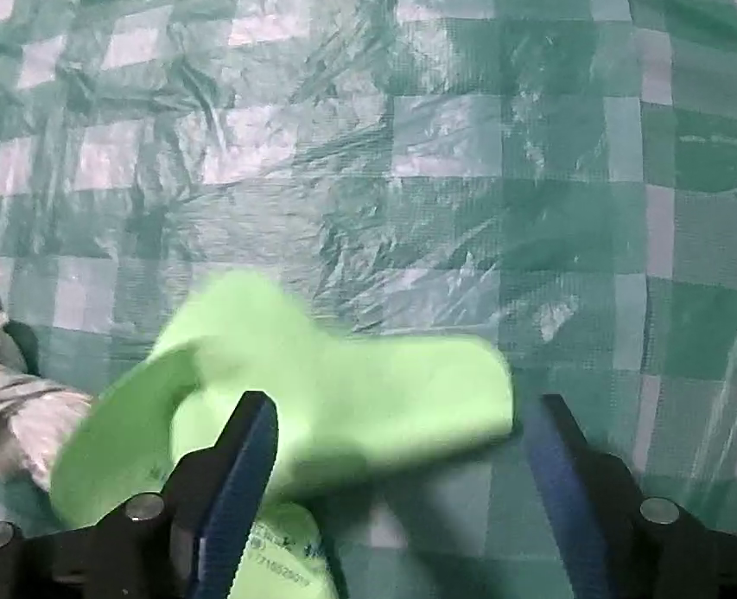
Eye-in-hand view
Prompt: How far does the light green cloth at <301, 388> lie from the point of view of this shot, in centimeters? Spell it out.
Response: sixteen centimetres

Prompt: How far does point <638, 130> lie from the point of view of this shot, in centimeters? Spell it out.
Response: fifteen centimetres

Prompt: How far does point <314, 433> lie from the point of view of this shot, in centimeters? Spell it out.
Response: fifteen centimetres

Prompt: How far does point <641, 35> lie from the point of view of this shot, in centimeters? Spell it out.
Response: fifteen centimetres

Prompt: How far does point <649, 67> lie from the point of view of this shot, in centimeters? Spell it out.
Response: fifteen centimetres

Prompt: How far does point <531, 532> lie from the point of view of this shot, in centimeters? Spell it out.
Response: fifteen centimetres

